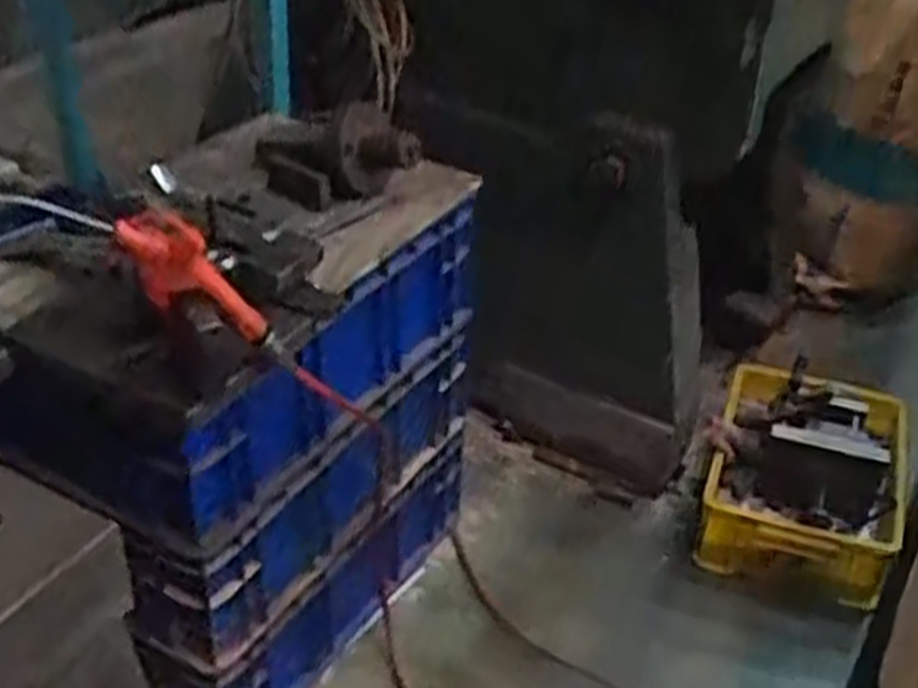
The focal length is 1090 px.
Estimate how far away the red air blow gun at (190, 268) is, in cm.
83.7
